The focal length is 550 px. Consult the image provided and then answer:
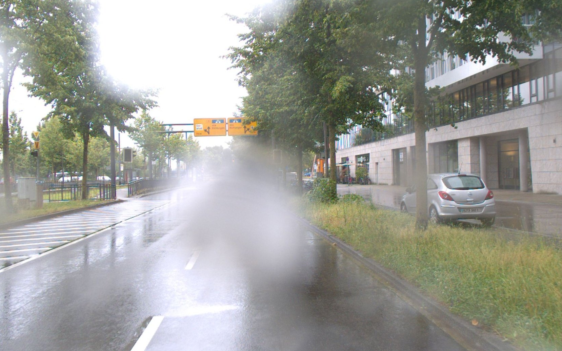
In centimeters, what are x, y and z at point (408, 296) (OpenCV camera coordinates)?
(160, 144, 686)

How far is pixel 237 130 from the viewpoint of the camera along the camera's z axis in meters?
55.2

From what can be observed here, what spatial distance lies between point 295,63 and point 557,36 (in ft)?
39.8

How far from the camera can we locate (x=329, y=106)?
67.3 feet

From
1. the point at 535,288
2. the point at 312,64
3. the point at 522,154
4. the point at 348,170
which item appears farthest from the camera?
the point at 348,170

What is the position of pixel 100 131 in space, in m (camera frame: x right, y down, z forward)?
(-9.29, -2.15, 28.03)

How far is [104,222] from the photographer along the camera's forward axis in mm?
18792

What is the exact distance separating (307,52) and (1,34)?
10393 millimetres

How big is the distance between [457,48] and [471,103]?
97.7ft

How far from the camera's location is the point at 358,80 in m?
20.1

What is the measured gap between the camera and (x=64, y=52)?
18776 mm

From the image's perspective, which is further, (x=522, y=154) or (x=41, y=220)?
(x=522, y=154)

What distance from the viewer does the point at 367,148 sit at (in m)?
68.8

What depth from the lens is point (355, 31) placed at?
9.39 meters

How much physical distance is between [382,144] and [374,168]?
4794 millimetres

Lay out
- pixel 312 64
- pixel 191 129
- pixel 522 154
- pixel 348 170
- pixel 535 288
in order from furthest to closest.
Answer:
1. pixel 348 170
2. pixel 191 129
3. pixel 522 154
4. pixel 312 64
5. pixel 535 288

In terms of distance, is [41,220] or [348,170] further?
[348,170]

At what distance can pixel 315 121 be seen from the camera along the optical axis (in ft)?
78.3

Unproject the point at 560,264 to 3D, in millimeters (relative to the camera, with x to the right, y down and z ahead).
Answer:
(3359, 1020, 6591)

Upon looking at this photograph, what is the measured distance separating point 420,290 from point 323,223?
885 cm

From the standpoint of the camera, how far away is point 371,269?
942 cm

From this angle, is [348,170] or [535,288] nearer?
[535,288]

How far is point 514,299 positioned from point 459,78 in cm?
3180
